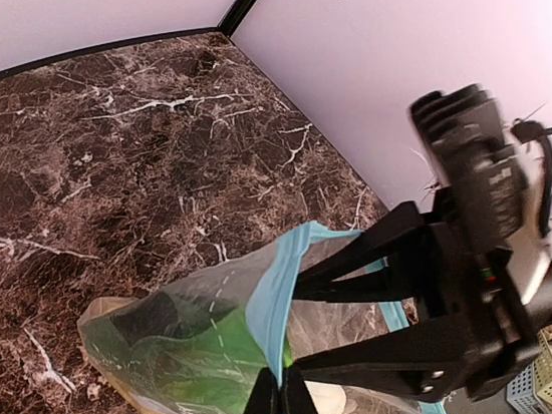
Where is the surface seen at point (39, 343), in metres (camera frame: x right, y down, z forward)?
(-0.209, 0.123, 0.239)

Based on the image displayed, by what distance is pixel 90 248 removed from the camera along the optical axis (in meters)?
0.315

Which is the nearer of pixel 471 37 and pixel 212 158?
pixel 212 158

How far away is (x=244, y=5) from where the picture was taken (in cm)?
69.1

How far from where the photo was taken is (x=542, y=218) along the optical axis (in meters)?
0.090

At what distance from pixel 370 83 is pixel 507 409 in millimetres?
852

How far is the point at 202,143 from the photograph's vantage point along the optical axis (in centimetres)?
48.4

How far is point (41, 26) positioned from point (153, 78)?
0.645 ft

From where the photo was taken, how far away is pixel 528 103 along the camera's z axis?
524 mm

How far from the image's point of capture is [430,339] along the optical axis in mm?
116

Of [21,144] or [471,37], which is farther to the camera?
[471,37]

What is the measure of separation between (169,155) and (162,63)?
19.9 cm

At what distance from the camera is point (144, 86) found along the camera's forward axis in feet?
1.547

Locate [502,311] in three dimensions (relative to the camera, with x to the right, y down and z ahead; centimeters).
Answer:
(9.1, 4.2, 11.4)

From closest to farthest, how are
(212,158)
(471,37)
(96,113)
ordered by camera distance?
(96,113) → (212,158) → (471,37)

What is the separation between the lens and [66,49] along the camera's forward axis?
42.2 centimetres

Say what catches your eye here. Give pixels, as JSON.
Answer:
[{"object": "teal-blue zipper", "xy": [272, 291]}]

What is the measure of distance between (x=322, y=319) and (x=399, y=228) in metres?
0.313
